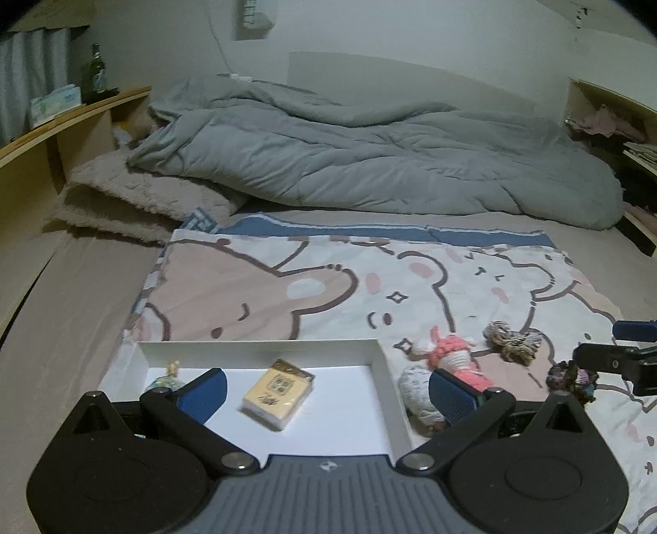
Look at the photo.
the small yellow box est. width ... 2.2 inches
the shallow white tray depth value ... 14.4 inches
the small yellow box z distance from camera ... 13.0 inches
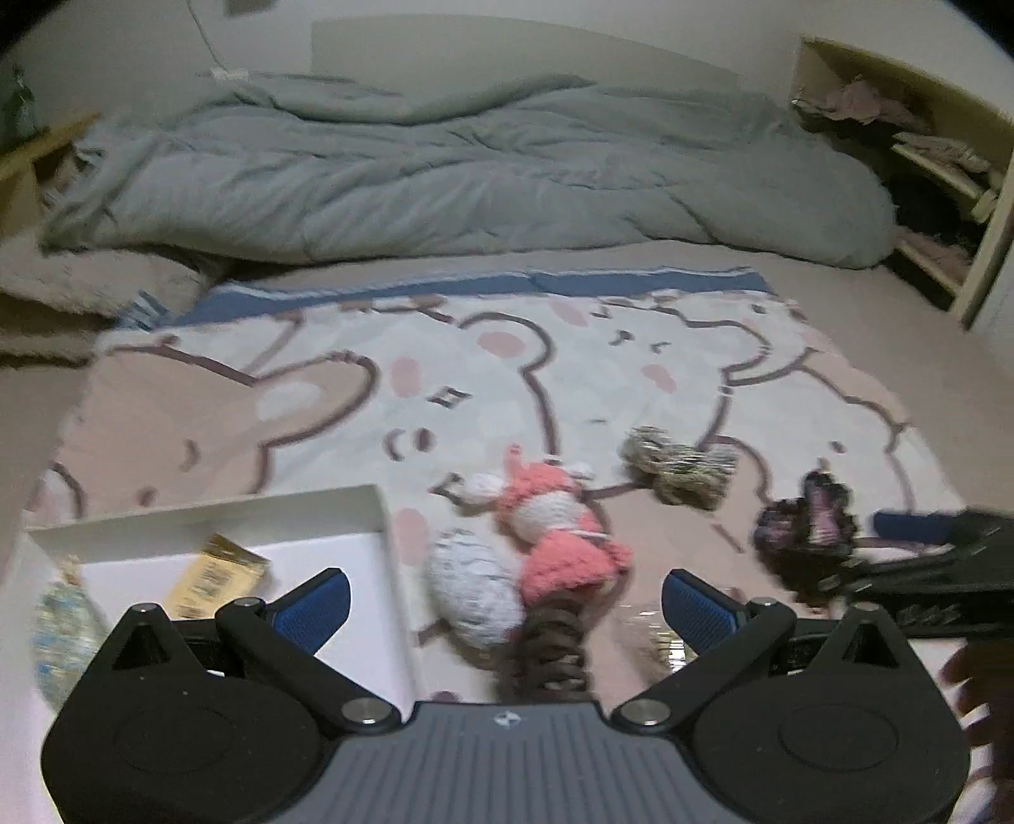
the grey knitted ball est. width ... 1.9 inches
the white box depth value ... 10.8 inches
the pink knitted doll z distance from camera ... 12.0 inches
